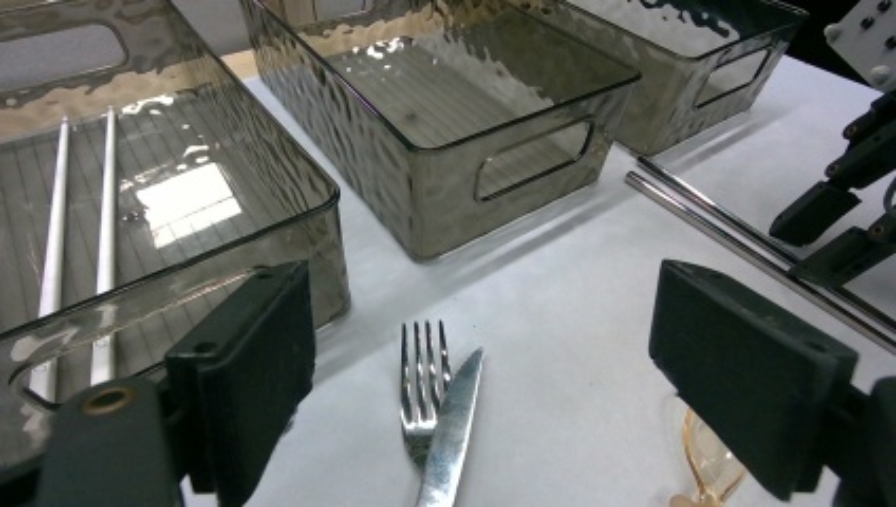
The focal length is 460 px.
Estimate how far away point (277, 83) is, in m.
0.345
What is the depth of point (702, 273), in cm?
8.7
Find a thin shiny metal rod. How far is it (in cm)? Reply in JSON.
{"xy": [639, 184], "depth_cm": 31.1}
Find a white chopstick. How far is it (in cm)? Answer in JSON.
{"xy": [58, 212], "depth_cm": 26.2}
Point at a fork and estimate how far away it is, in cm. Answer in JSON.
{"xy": [423, 385], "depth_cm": 20.5}
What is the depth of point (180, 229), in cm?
26.0
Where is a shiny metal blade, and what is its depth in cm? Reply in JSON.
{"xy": [455, 415], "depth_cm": 19.3}
